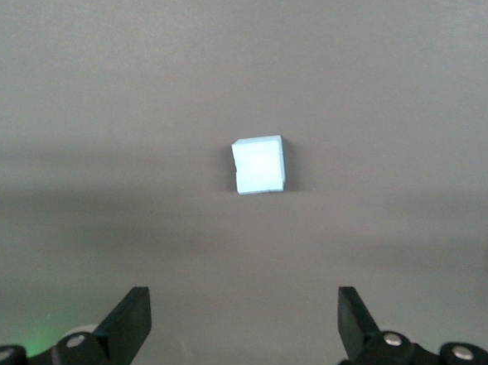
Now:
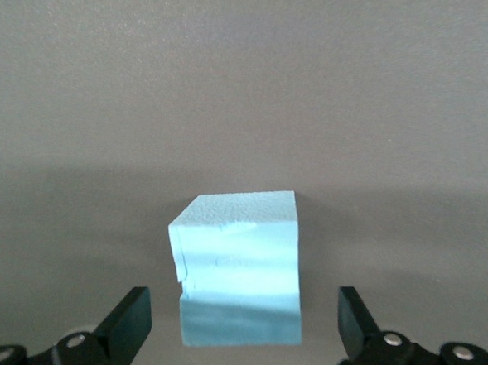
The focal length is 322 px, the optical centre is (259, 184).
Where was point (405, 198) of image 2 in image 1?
[329, 138]
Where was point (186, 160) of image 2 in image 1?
[231, 125]
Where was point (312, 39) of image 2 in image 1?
[283, 71]
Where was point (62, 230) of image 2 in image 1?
[177, 160]
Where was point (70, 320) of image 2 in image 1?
[180, 203]
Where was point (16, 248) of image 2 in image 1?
[156, 170]
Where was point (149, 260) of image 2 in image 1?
[216, 172]
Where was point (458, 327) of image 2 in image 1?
[360, 199]
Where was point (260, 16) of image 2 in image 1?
[261, 62]
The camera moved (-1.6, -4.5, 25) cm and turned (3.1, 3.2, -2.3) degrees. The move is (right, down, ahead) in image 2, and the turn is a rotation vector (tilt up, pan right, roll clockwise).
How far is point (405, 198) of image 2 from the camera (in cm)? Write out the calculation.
Match in image 1: (329, 138)
Lens distortion: small
With the camera's turn undone = (329, 138) rotated by (-3.1, -3.2, 2.3) degrees = (311, 158)
Parallax in x = 311 - 405 = -94 px
Pixels from centre = 311 - 259 = 52 px
Depth = (focal length × move right - pixels from centre × move ahead) / parallax = (322 × (-1.6) - 52 × 25) / (-94) = (-515.2 - 1300) / (-94) = -1815.2 / (-94) = 19.3 cm
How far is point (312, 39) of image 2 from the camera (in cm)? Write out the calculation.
Match in image 1: (283, 71)
Lens distortion: small
With the camera's turn undone = (283, 71) rotated by (-3.1, -3.2, 2.3) degrees = (269, 91)
Parallax in y = 91 - 39 = 52 px
Pixels from centre = 91 - 184 = -93 px
Depth = (focal length × move down - pixels from centre × move ahead) / parallax = (322 × (-4.5) - (-93) × 25) / 52 = (-1449 - (-2325)) / 52 = 876 / 52 = 16.8 cm
